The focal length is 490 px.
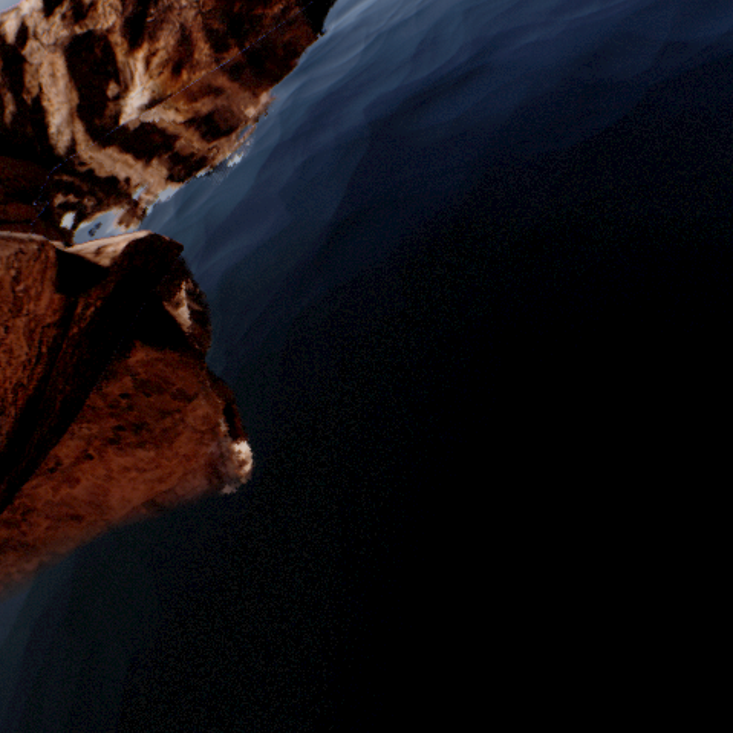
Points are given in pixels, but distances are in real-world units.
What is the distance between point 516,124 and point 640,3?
18.6 ft

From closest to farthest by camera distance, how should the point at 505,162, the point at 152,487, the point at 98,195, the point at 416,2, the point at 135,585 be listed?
the point at 135,585 < the point at 152,487 < the point at 505,162 < the point at 416,2 < the point at 98,195

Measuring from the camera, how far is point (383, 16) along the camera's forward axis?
1024 inches

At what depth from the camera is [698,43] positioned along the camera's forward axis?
12670mm

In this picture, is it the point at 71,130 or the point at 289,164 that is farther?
the point at 71,130

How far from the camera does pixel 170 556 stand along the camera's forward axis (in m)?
11.0

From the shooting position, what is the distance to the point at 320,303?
13.8 metres

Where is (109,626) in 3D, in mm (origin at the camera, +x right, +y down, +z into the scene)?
(-5583, 5674, 10642)

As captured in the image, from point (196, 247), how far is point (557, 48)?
14.7 metres

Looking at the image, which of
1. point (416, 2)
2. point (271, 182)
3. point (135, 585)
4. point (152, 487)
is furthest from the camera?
point (416, 2)

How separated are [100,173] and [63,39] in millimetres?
12831

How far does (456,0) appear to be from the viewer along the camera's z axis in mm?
22371

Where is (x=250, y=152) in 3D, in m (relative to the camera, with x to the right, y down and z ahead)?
(-5.47, -10.09, 23.57)

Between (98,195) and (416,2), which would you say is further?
(98,195)

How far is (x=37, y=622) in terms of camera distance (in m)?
11.8

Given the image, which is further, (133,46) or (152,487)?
(133,46)

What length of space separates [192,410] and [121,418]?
3095 millimetres

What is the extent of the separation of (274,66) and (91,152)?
66.2 feet

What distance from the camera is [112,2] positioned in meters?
37.6

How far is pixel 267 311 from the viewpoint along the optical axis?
14926 millimetres

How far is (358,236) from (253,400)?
19.5ft

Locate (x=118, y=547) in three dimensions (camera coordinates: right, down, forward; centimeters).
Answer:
(-603, 441, 1196)

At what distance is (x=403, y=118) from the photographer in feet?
59.6
